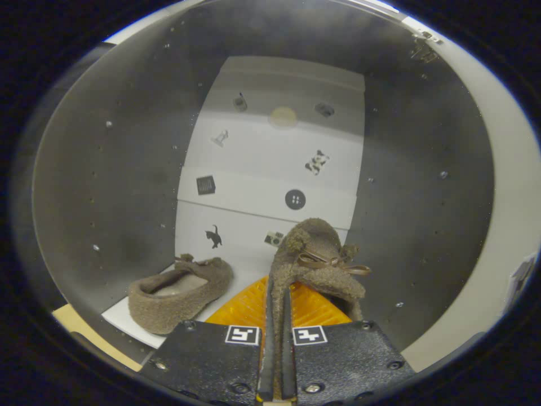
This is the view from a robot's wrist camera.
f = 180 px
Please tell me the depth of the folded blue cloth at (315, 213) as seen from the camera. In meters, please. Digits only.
not found
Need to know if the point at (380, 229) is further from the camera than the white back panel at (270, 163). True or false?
false
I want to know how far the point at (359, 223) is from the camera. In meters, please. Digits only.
0.283
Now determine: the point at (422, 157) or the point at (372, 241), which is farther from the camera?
point at (372, 241)
